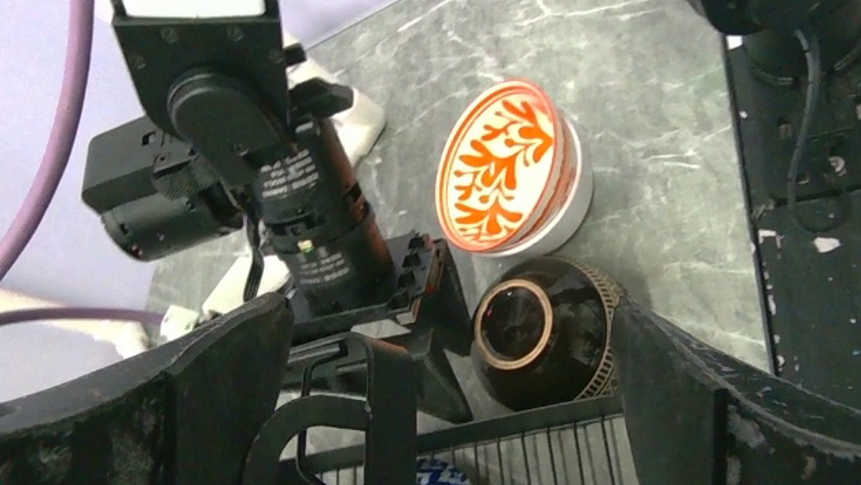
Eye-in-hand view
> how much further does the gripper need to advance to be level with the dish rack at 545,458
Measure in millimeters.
roughly 47 millimeters
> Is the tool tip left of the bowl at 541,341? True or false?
true
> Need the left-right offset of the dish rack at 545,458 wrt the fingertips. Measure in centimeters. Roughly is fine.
right 5 centimeters
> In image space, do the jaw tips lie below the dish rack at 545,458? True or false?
false
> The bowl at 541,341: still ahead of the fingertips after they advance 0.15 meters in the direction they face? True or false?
false
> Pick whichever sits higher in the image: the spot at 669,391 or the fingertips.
the fingertips
